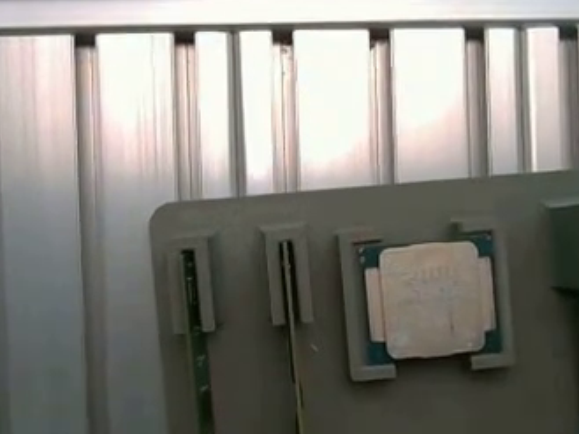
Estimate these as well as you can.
Tell me how far into the scene the square processor at (433, 299) sits, measured from the camera. In centimeters, please. roughly 26.2 cm
camera to pixel (4, 36) distance pls
In centimeters, please. roughly 28.2 cm
From the camera, how far is pixel (187, 401) (centimeters)? roughly 27.1 cm
Tell me the distance from the camera to pixel (245, 350). In centimeters, please. roughly 27.1 cm
